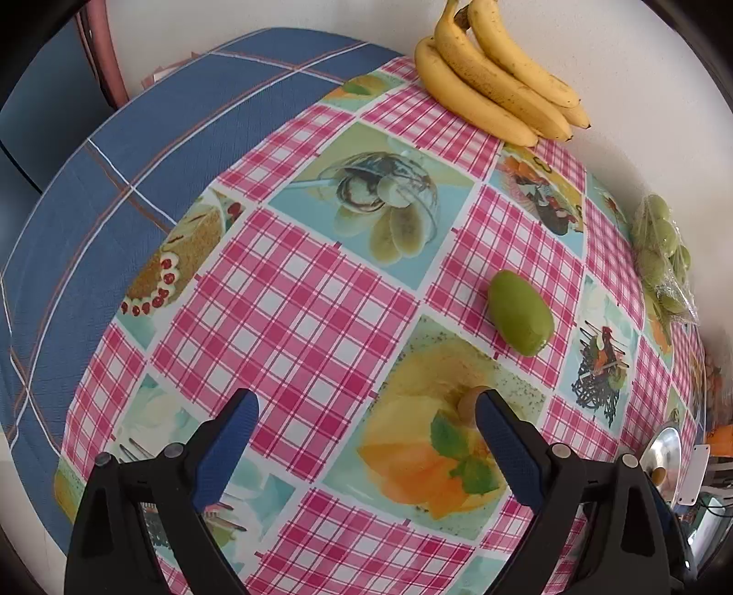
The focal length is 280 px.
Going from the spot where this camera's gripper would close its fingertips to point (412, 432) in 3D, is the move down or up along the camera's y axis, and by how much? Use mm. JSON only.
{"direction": "down", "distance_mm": 32}

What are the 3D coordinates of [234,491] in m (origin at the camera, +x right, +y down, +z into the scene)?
(-0.075, 0.101, 0.124)

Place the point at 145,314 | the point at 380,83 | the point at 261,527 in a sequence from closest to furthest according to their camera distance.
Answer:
1. the point at 261,527
2. the point at 145,314
3. the point at 380,83

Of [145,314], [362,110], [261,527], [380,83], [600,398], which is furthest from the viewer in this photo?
[380,83]

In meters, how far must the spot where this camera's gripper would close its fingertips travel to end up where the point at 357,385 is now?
0.023

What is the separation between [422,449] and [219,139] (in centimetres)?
28.3

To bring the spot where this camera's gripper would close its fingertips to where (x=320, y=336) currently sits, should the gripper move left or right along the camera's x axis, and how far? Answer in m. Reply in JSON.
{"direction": "left", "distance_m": 0.025}

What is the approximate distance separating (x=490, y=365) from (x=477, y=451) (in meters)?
0.055

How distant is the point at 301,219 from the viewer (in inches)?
6.79

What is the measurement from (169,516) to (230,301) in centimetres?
13.0

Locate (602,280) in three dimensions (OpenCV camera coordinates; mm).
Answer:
(235, -34, 204)

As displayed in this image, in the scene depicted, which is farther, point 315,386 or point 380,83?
point 380,83

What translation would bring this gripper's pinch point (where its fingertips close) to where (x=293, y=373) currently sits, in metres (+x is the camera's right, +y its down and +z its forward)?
(-0.039, -0.002, 0.018)

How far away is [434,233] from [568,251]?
0.139 m

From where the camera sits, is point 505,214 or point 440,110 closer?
point 505,214

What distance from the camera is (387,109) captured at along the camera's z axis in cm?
21.7

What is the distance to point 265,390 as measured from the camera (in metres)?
0.144

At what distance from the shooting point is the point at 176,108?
0.193 metres

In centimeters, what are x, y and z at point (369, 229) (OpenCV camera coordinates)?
(0.2, -5.5, 17.7)

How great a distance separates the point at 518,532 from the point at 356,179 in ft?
0.948

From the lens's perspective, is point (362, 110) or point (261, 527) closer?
point (261, 527)

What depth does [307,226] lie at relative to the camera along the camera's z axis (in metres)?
0.172

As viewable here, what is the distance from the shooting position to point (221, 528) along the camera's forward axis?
4.51 inches

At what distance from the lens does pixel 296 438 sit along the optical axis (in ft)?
0.457

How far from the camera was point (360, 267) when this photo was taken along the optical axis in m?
0.170

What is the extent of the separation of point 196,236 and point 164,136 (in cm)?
15.0

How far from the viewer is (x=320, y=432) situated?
0.467 ft
